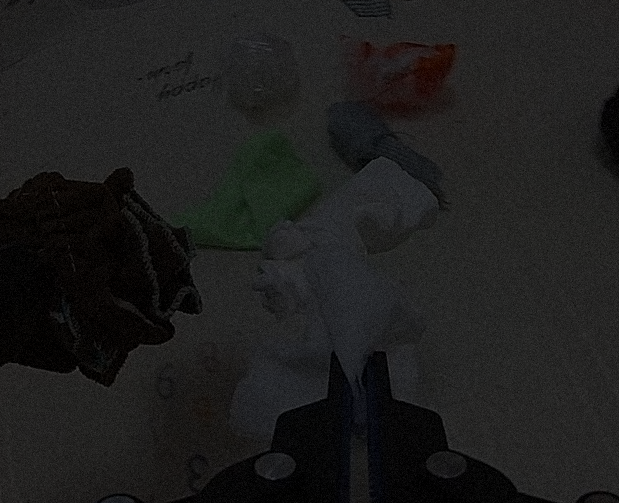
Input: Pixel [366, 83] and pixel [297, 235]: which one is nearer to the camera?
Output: Pixel [297, 235].
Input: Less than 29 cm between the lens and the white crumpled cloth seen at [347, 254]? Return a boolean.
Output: True
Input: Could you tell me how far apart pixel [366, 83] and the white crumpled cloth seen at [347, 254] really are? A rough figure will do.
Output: About 30 cm.
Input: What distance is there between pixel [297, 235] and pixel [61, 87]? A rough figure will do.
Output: About 49 cm.
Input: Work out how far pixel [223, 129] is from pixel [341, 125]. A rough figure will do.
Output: About 12 cm.
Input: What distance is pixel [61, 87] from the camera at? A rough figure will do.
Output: About 52 cm.
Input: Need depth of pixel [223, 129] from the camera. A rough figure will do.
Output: About 44 cm.
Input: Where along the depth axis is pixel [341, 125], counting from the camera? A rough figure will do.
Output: About 39 cm.
